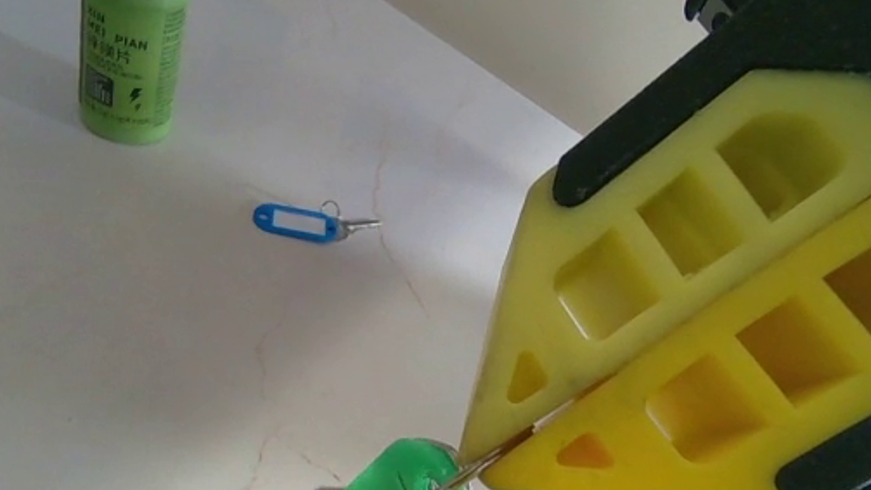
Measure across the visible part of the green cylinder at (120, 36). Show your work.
Real size ≈ 4.9 cm
Opposite edges: (80, 35), (180, 39)
Size in the image = √((180 - 80)² + (39 - 35)²) = 100 px
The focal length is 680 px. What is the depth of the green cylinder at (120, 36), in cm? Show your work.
Distance = focal length · real size / size in the image = 680 · 4.9 / 100 = 33.3 cm
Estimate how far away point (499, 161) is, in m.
0.529
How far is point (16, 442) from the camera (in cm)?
25.7
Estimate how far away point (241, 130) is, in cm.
43.1
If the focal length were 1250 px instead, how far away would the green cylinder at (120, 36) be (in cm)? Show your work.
Distance = focal length · real size / size in the image = 1250 · 4.9 / 100 = 61.2 cm
